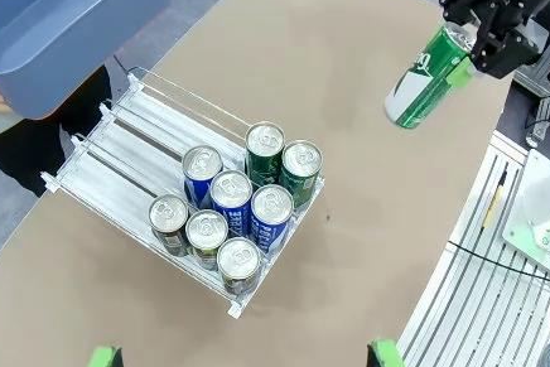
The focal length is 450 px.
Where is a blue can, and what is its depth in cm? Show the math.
Position in the image: (271, 204)
Edge pixels: (252, 218), (288, 219)
Size in pixels = sqrt((288 - 252)^2 + (219 - 218)^2) = 36 px
Physical size: about 4.4 cm
Depth = focal length * physical size / size in pixels = 450 * 4.4 / 36 = 55.0 cm
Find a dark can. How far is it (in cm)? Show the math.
Position in the image: (167, 211)
Edge pixels: (150, 225), (184, 225)
Size in pixels = 184 - 150 = 34 px
Physical size: about 4.3 cm
Depth = focal length * physical size / size in pixels = 450 * 4.3 / 34 = 56.9 cm
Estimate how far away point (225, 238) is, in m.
0.55
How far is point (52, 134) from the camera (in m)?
0.89
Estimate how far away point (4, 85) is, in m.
0.42
